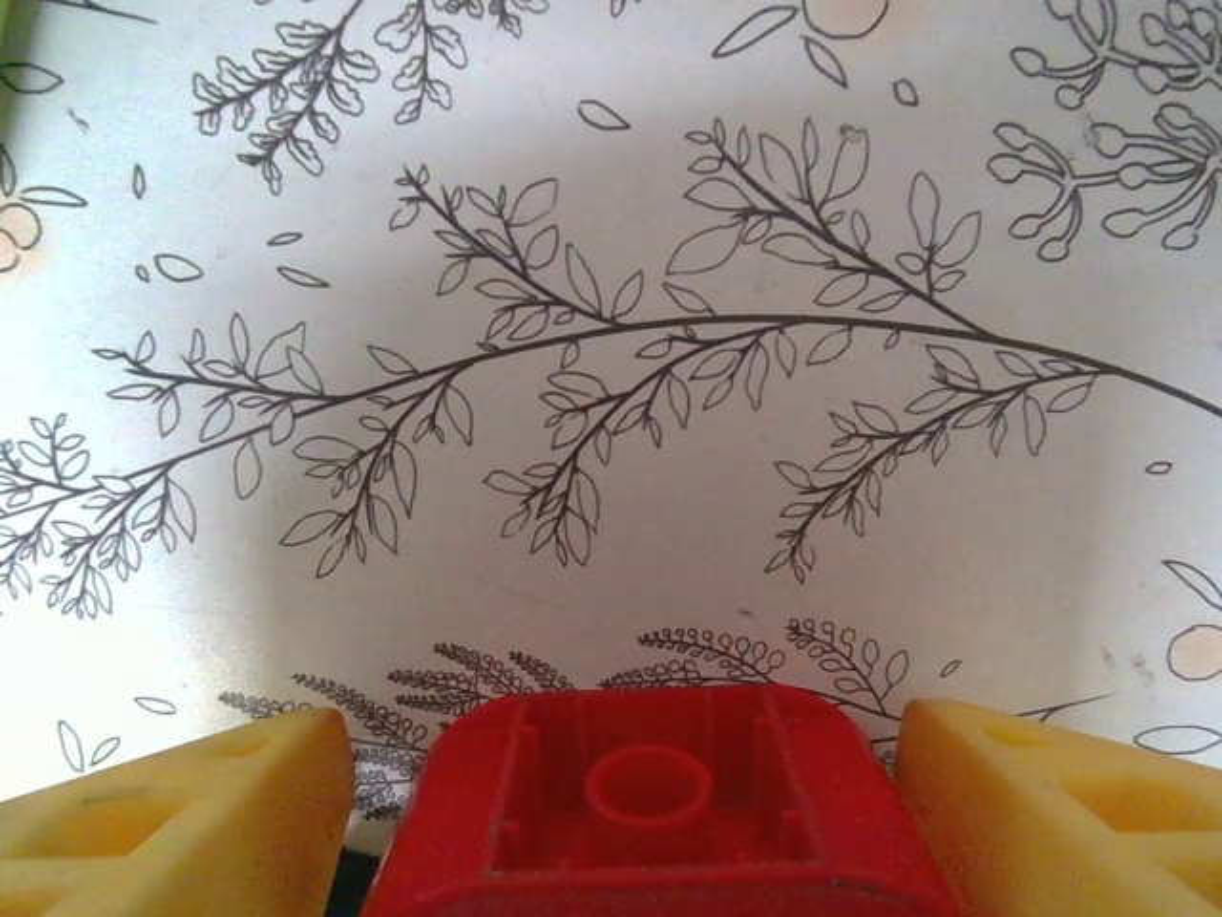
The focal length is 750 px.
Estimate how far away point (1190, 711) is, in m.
0.10
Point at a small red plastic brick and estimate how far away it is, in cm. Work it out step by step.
Location: (739, 801)
Endpoints: (413, 801), (900, 801)
Size in the image = 900 − 413 = 487 px
Actual size ≈ 5.1 cm
Distance = focal length × actual size ÷ size in the image = 750 × 5.1 ÷ 487 = 7.9 cm
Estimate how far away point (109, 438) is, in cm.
8.7
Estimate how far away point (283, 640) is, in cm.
9.3
